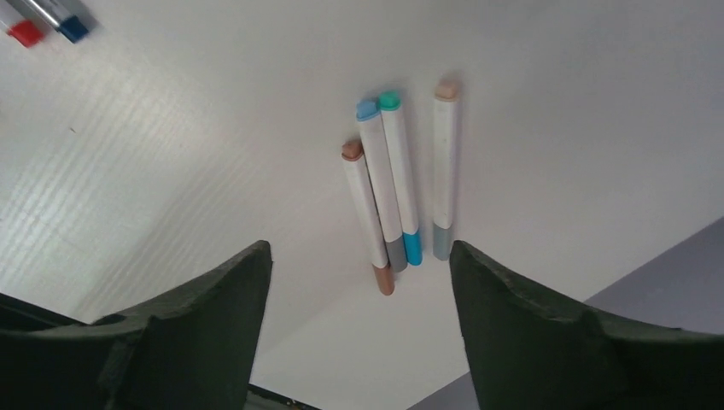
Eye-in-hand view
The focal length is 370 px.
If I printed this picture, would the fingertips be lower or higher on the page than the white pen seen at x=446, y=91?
Lower.

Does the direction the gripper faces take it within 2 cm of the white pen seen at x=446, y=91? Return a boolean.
False

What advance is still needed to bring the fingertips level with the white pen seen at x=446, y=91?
8.7 cm forward.

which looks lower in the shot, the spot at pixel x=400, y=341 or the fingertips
The spot at pixel x=400, y=341.

